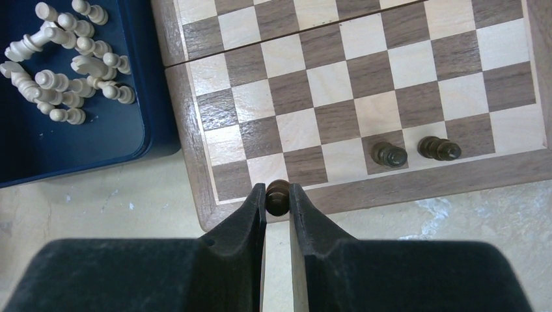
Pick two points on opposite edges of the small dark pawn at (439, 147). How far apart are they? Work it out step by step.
Real span ≈ 1.4 cm
Opposite edges: (437, 160), (442, 139)
Span in pixels = sqrt((442 - 437)^2 + (160 - 139)^2) = 22 px
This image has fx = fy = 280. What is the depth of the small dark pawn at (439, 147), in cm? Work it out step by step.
Distance from the camera = focal length * real span / span in pixels = 280 * 1.4 / 22 = 17.8 cm
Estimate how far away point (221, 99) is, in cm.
22.9
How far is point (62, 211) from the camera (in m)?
0.291
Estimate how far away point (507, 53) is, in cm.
19.6
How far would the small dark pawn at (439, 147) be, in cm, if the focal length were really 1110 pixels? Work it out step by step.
Distance from the camera = focal length * real span / span in pixels = 1110 * 1.4 / 22 = 70.6 cm
